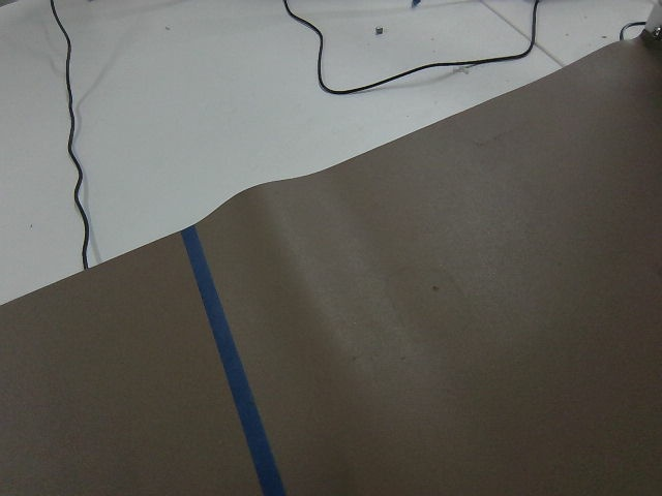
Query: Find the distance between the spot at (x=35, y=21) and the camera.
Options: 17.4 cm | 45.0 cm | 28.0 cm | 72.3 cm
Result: 72.3 cm
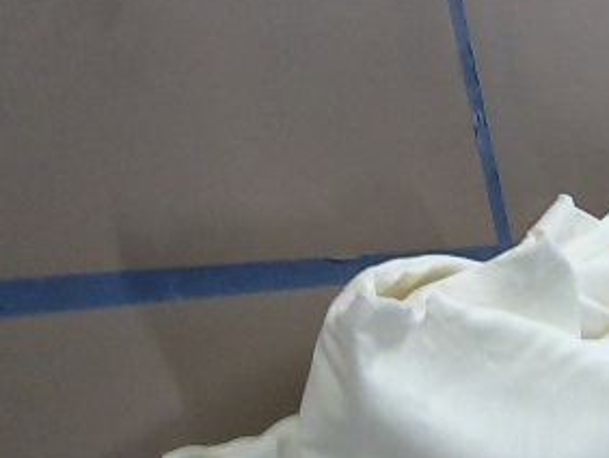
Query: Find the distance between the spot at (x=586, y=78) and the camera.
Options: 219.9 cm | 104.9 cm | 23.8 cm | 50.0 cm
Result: 50.0 cm
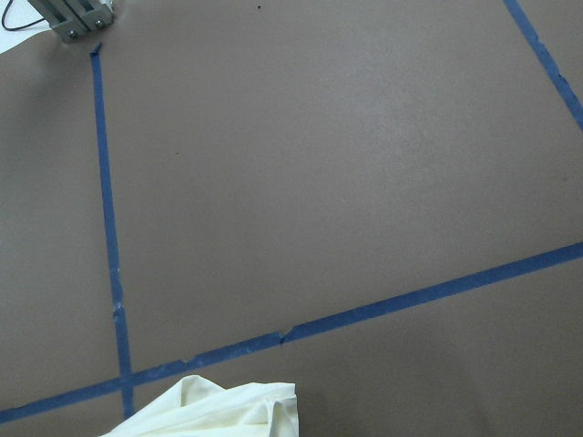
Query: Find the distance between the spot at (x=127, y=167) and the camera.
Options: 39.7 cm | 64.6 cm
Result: 39.7 cm
